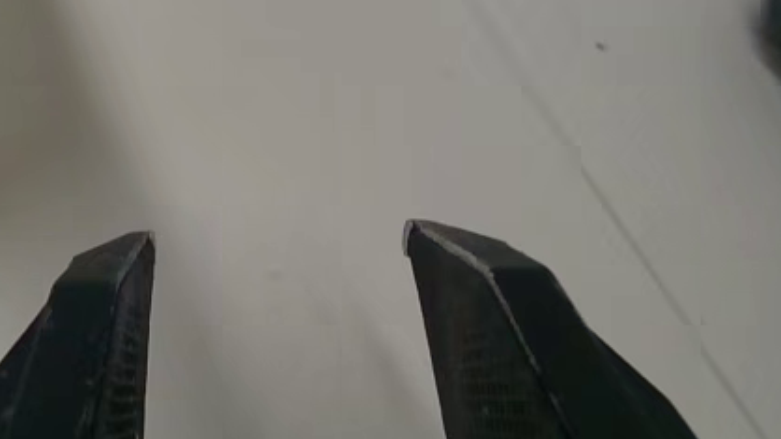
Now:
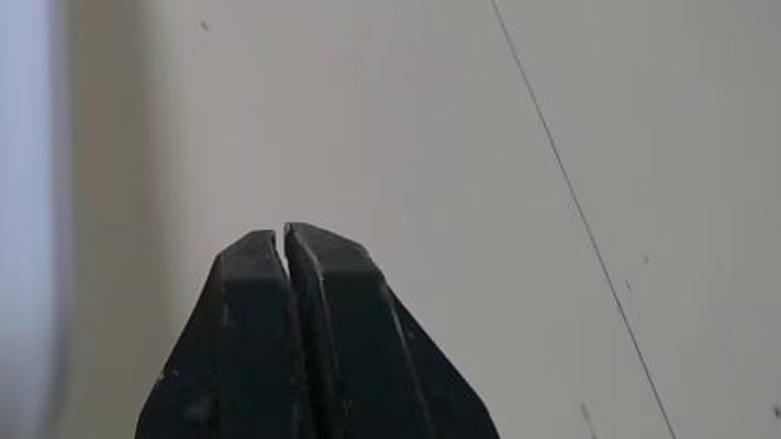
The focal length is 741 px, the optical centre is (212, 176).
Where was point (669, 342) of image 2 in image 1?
[511, 11]
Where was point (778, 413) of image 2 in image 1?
[606, 49]
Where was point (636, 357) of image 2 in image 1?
[485, 27]
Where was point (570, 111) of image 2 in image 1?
out of view
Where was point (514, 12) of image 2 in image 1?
out of view
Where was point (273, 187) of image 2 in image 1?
out of view
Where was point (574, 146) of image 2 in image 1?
out of view
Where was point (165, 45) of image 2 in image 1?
out of view
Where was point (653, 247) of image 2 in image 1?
out of view
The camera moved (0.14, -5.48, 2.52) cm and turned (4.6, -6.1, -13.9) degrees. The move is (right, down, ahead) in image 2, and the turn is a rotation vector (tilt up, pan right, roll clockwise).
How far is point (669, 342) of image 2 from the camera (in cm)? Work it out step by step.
Same point in image 1: (511, 11)
Lens distortion: small
Corrected for the turn = (511, 11) rotated by (-4.6, 6.1, 13.9) degrees = (628, 154)
Shift in y = 154 - 342 = -188 px
Pixels from centre = 154 - 176 = -22 px
Depth = (focal length * move down - pixels from centre * move ahead) / shift = (741 * (-5.48) - (-22) * 2.52) / (-188) = (-4060.68 - (-55.44)) / (-188) = -4005.24 / (-188) = 21.3 cm
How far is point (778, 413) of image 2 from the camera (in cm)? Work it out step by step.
Same point in image 1: (606, 49)
Lens distortion: too large to triangulate
Depth ~ 20.7 cm
